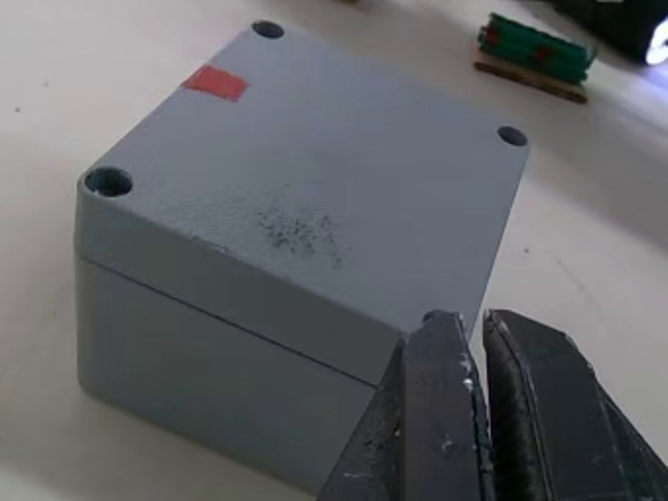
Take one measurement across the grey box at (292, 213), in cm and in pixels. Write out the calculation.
True size ≈ 9.4 cm
Endpoints: (194, 438), (360, 60)
Size in pixels = √((360 − 194)² + (438 − 60)²) = 413 px
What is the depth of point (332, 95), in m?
0.173
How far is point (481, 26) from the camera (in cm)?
34.7
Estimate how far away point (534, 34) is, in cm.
32.1
